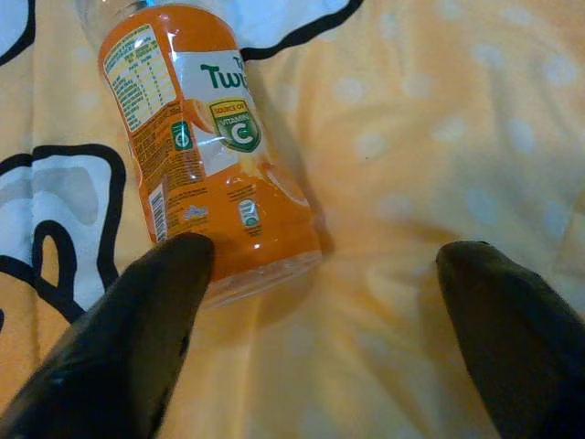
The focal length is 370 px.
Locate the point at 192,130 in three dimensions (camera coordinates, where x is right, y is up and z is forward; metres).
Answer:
(-0.031, 0.027, 0.112)

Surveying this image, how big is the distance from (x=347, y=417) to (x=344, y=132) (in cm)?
9.0

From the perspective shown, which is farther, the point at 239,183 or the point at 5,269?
the point at 5,269

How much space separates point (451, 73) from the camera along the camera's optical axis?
0.129 metres

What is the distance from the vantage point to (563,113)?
0.379 feet

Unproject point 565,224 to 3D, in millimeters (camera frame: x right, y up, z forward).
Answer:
(78, -1, 105)

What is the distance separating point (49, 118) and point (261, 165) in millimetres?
110

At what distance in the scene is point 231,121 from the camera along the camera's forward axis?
0.379ft

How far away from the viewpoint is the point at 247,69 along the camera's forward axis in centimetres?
14.9

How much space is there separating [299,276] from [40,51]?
170 mm

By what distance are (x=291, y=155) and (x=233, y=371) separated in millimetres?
74

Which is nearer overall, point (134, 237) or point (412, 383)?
point (412, 383)

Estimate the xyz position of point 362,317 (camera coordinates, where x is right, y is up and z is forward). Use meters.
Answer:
(0.019, -0.028, 0.106)

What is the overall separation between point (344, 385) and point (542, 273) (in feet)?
0.208

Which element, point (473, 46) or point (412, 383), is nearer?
point (412, 383)

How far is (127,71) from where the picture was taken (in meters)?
0.121

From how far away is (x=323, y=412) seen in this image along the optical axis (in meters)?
0.099

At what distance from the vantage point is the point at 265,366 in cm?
10.9

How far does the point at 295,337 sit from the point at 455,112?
0.090 metres

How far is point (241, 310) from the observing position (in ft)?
0.382

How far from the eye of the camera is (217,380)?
4.32 inches
